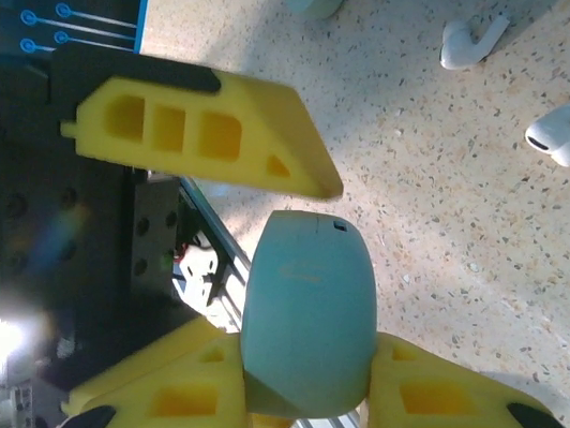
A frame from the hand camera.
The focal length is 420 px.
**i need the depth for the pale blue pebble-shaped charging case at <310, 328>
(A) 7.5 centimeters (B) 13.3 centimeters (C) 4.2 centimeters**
(A) 7.5 centimeters

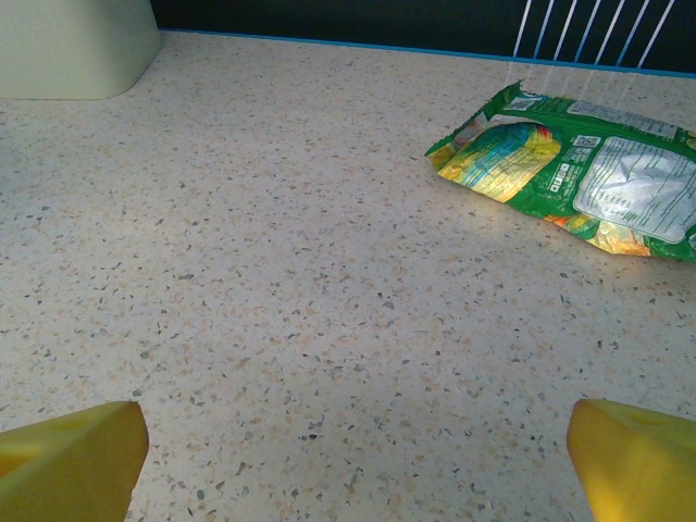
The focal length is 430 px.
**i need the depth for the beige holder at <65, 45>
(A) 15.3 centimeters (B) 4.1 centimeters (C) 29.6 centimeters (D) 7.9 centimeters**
(C) 29.6 centimeters

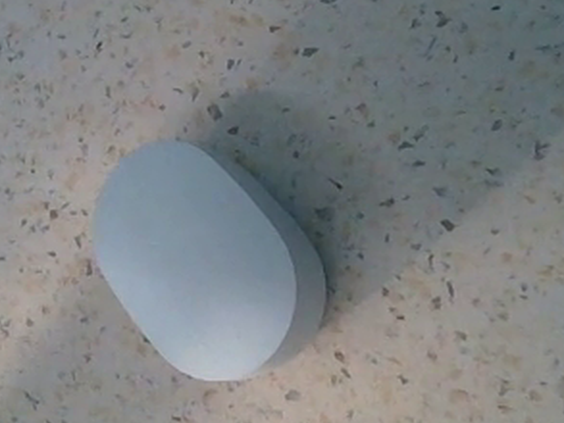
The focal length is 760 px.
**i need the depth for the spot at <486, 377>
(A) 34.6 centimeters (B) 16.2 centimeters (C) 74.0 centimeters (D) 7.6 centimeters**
(B) 16.2 centimeters

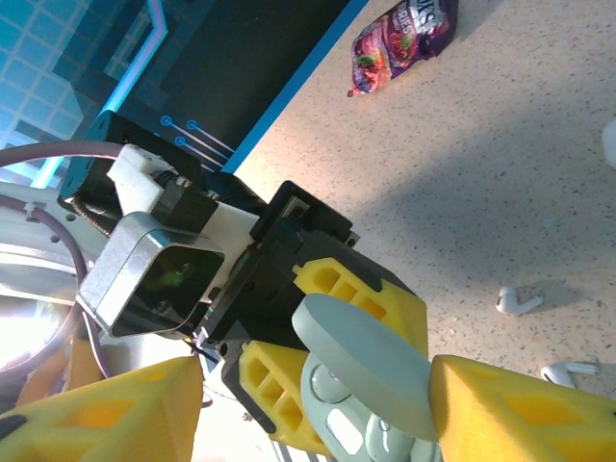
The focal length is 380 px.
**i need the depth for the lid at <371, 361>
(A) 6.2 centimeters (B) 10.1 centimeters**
(B) 10.1 centimeters

